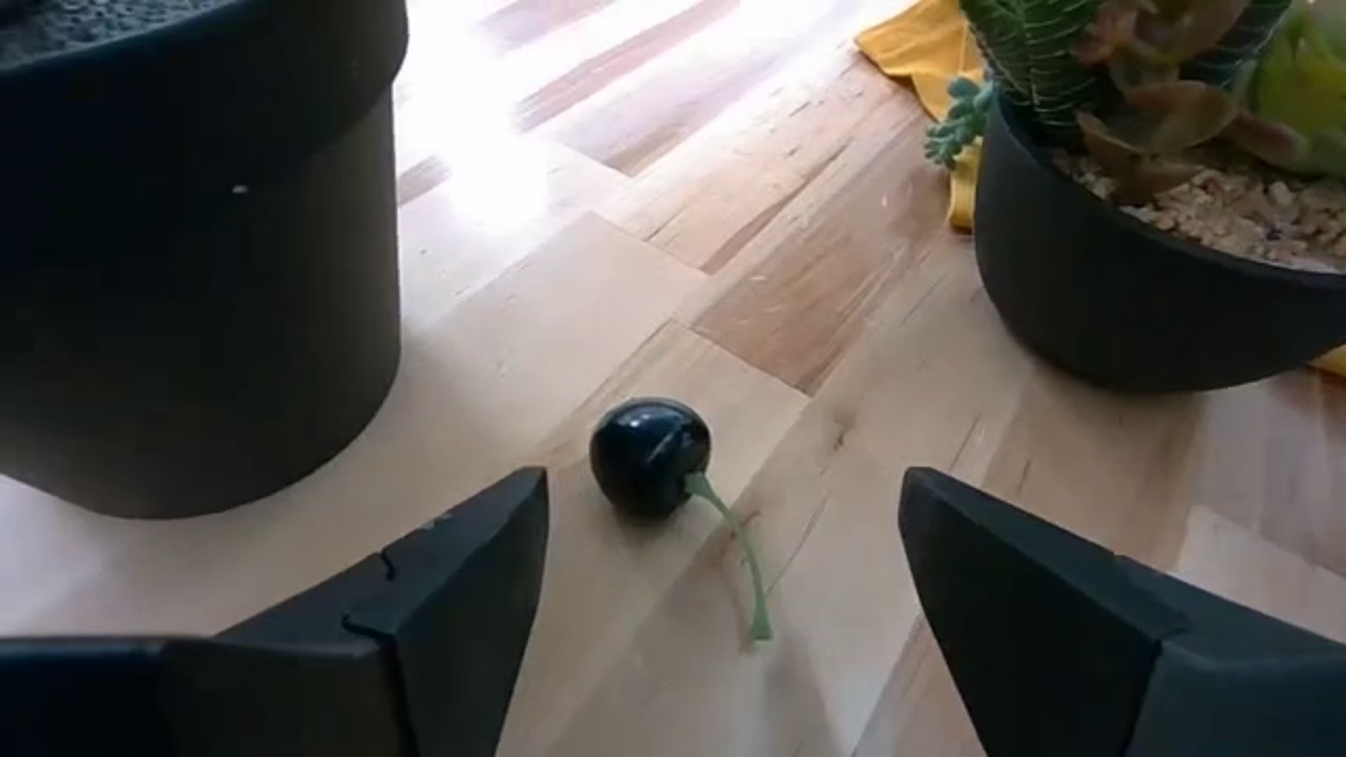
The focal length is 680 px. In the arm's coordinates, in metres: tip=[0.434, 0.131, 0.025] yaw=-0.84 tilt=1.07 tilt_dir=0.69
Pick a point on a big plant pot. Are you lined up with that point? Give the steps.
Big plant pot: at (200, 251)
Spot straight below the gripper: (713, 597)
Gap right in the picture ≈ -0.074 m
Gap up in the picture ≈ 0.013 m
Picture right, in the arm's axes = (cos(yaw), sin(yaw)) = (cos(-0.84), sin(-0.84)) = (0.667, -0.745)
Picture up, in the arm's axes = (-sin(yaw), cos(yaw)) = (0.745, 0.667)
Move = gap right * picture right + gap up * picture up = -0.074 * (0.667, -0.745) + 0.013 * (0.745, 0.667) = (-0.040, 0.064) m
Goal = tip + move = (0.434, 0.131) + (-0.040, 0.064) = (0.394, 0.195) m
Length of the move = sqrt((-0.040)^2 + 0.064^2) = 0.075 m
Lined up (within 0.02 m)? 0.075 >= 0.02, so no
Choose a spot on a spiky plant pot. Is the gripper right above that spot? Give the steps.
Spiky plant pot: at (1147, 266)
Spot straight below the gripper: (713, 597)
Gap right in the picture ≈ 0.088 m
Gap up in the picture ≈ 0.054 m
Picture right, in the arm's axes = (cos(yaw), sin(yaw)) = (cos(-0.84), sin(-0.84)) = (0.667, -0.745)
Picture up, in the arm's axes = (-sin(yaw), cos(yaw)) = (0.745, 0.667)
Move = gap right * picture right + gap up * picture up = 0.088 * (0.667, -0.745) + 0.054 * (0.745, 0.667) = (0.099, -0.030) m
Goal = tip + move = (0.434, 0.131) + (0.099, -0.030) = (0.533, 0.101) m
Length of the move = sqrt(0.099^2 + (-0.030)^2) = 0.103 m
Lined up (within 0.02 m)? 0.103 >= 0.02, so no
